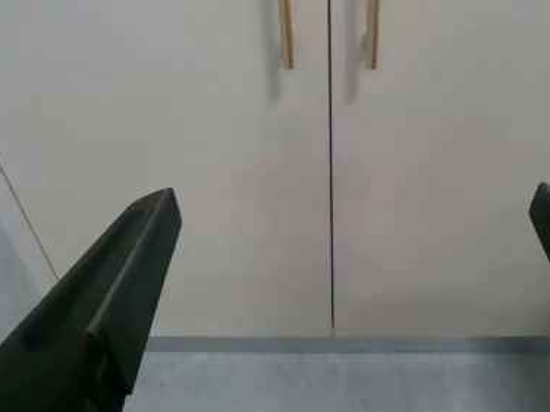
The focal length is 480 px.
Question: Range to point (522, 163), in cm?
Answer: 54.4 cm

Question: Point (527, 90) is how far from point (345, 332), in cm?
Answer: 46.4 cm

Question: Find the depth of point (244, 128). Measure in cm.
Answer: 55.1 cm

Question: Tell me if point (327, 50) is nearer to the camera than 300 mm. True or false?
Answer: False

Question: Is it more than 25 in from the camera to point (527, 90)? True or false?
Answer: False

